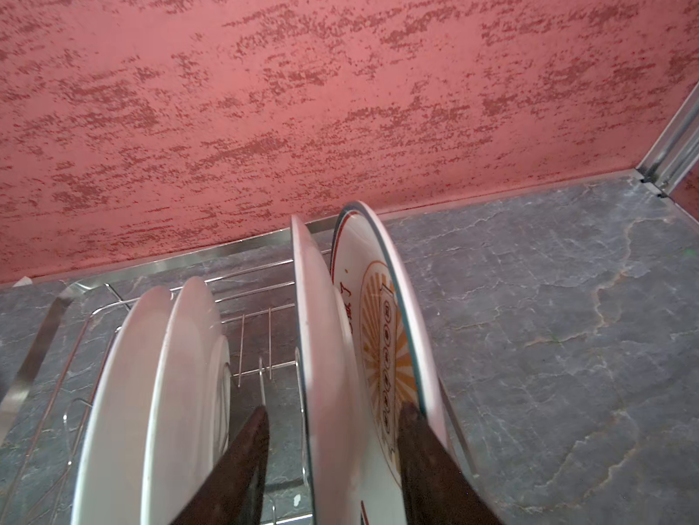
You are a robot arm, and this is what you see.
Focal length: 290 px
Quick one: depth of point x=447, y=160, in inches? 15.4 in
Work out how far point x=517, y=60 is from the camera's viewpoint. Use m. 0.310 m
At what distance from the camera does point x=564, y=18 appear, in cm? 28.9 cm
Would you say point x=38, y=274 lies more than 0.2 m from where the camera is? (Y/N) Y
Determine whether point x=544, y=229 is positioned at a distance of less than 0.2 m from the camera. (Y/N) N
